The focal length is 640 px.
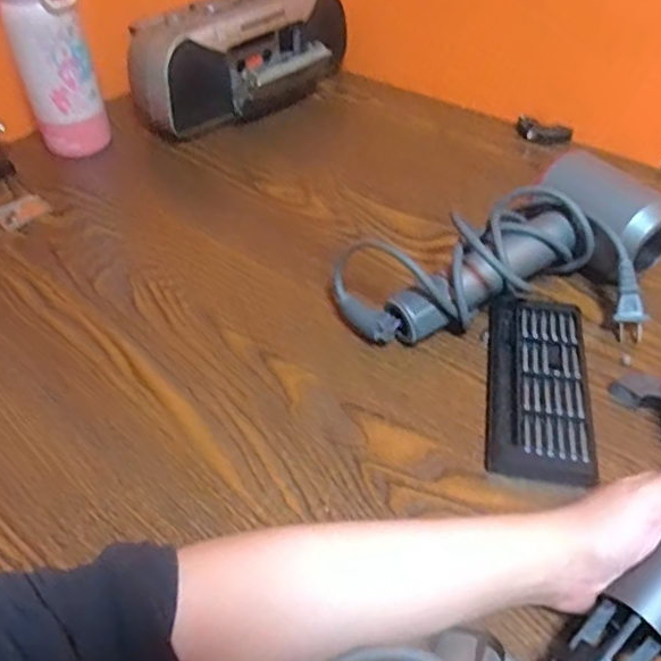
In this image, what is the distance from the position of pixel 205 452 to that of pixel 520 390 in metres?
0.217

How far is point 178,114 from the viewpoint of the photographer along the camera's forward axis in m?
0.680

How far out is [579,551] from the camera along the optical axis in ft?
1.040

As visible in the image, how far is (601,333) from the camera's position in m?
0.496

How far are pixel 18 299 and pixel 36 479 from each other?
0.178 m

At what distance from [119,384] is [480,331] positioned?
0.897 feet

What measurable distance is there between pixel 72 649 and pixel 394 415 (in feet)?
0.887

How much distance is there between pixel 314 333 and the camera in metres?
0.500

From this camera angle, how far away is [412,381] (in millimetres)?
465

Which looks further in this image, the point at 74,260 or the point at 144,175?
the point at 144,175

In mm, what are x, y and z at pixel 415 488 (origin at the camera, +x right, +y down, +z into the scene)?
(53, 98, 404)

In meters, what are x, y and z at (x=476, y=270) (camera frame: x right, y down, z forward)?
(0.110, -0.045, 0.486)

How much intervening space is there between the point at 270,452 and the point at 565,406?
196mm

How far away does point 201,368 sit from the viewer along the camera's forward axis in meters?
0.476

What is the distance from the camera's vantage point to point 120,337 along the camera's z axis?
49.6cm

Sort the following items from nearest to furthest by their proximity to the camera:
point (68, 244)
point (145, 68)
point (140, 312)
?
point (140, 312) < point (68, 244) < point (145, 68)

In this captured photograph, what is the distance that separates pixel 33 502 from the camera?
407 millimetres

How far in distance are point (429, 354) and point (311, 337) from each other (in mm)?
91

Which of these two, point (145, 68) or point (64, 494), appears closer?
point (64, 494)

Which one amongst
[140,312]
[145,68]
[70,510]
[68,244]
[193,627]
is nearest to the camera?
[193,627]

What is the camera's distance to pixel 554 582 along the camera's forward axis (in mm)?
321

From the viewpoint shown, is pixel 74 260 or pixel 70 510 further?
pixel 74 260

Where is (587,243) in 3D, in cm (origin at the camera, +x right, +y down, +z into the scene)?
(20.1, -6.8, 50.8)
